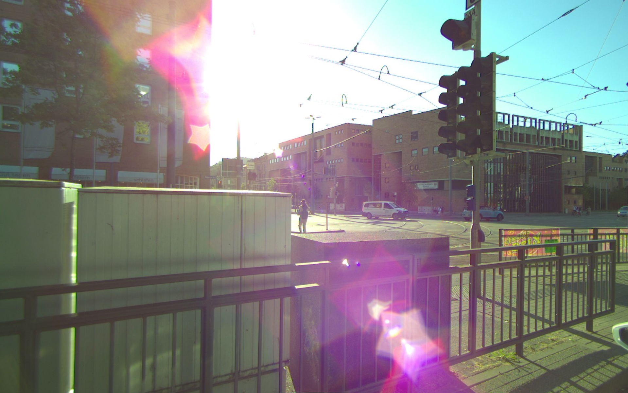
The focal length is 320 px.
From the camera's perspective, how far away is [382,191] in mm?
74860

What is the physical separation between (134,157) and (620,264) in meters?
28.0

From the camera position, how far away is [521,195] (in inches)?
2282

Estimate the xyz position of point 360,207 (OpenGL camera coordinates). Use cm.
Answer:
(501, -95, -3642)

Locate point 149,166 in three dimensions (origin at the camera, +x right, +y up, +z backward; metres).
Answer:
(-13.25, 2.44, -25.51)

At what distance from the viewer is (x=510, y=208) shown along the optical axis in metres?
65.5

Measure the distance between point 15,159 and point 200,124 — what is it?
12.3 meters

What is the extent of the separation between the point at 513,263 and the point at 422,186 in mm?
72266

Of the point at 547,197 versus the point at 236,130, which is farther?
the point at 547,197

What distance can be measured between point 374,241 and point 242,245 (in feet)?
16.6

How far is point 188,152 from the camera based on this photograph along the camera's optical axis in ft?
88.2

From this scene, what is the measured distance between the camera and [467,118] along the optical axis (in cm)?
486

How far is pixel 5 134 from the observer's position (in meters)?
21.3

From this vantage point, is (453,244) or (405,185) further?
(405,185)

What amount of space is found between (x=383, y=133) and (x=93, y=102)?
6847 centimetres

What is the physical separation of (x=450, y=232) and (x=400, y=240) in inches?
216

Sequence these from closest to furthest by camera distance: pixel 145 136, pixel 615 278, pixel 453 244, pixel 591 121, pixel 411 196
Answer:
pixel 615 278 < pixel 453 244 < pixel 591 121 < pixel 145 136 < pixel 411 196

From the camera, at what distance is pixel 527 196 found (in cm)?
5772

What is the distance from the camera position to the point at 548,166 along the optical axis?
68.8 meters

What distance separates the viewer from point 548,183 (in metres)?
68.5

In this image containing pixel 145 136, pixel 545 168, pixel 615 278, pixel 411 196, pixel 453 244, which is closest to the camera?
pixel 615 278

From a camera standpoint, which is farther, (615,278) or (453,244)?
(453,244)

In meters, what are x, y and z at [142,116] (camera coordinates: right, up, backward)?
(-6.86, 3.11, -12.73)
